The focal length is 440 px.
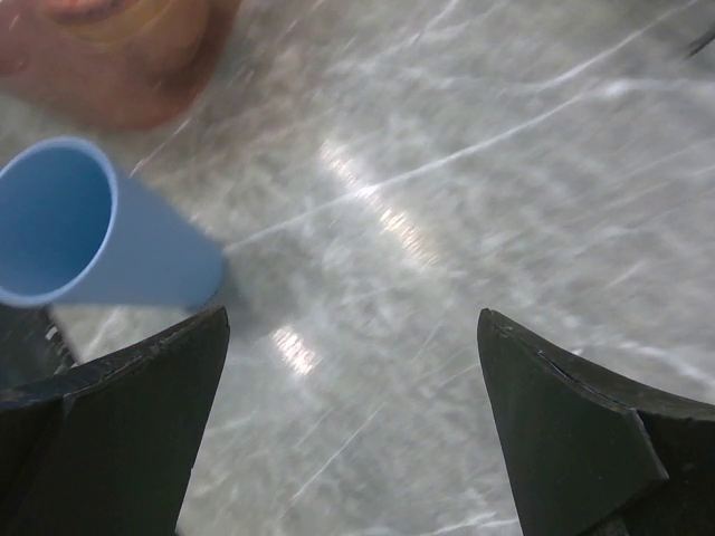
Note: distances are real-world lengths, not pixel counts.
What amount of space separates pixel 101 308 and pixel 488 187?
1.041 feet

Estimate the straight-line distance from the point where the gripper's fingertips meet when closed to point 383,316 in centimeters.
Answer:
15.5

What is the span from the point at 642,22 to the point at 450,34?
13.4cm

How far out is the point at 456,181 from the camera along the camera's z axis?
0.312 m

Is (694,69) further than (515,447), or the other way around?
(694,69)

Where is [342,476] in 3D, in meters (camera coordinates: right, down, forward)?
(-0.015, 0.138, 0.286)

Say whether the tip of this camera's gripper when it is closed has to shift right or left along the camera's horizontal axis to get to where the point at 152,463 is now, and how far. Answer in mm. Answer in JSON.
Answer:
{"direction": "left", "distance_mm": 43}

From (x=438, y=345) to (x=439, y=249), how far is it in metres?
0.065

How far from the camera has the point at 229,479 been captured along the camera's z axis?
0.989 feet

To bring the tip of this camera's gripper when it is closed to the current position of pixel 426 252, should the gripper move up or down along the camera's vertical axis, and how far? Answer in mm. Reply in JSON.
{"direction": "up", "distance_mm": 27}

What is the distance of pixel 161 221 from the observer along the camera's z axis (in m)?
0.251

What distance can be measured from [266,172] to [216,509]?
0.247 meters

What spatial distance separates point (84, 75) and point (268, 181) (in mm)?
163

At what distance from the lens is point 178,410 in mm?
112

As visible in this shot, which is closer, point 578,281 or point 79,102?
point 578,281

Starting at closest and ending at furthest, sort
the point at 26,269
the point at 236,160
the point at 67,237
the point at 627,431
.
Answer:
the point at 627,431 < the point at 26,269 < the point at 67,237 < the point at 236,160

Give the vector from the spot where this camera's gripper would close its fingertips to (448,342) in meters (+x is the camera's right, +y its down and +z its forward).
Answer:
(0.060, 0.032, 0.141)

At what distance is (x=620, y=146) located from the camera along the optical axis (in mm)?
293

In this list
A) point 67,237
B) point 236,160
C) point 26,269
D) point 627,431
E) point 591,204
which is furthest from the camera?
point 236,160

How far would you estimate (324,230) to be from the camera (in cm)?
32.6

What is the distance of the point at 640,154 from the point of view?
28.9 cm

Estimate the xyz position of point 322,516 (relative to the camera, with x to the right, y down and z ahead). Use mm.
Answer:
(-28, 163, 284)

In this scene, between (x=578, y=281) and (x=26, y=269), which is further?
(x=578, y=281)

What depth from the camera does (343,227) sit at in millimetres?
323

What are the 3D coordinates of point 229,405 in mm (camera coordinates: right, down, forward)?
(-97, 100, 313)

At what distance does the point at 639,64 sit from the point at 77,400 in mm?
369

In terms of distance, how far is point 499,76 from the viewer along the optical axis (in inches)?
12.68
